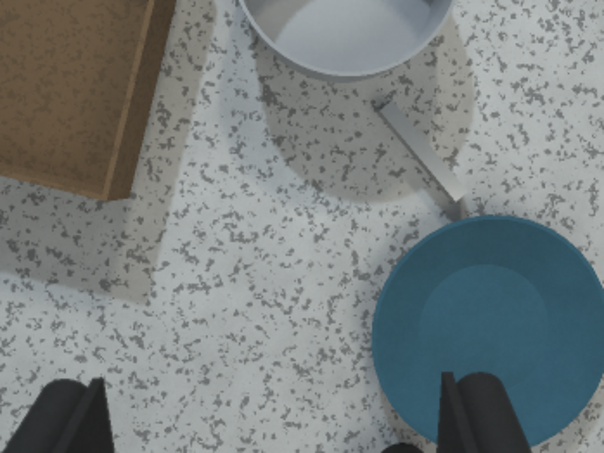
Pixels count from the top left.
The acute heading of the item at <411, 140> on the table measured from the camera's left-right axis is 49 deg.
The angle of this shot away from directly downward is 5 deg.
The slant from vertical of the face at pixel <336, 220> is 90 deg.
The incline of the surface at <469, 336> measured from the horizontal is 0 deg.
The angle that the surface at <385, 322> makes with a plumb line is 59 deg.
